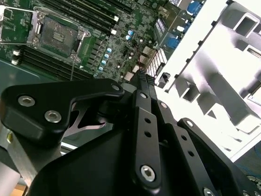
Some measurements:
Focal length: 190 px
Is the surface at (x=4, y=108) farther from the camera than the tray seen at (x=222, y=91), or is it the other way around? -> It would be the tray seen at (x=222, y=91).
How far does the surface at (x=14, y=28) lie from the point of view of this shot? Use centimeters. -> 32.3 centimeters or so.
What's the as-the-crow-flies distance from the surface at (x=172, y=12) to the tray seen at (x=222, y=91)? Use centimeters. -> I'd say 18.8 centimeters.
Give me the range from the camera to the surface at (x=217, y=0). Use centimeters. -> The surface at (x=217, y=0) sits about 16.1 centimeters away.
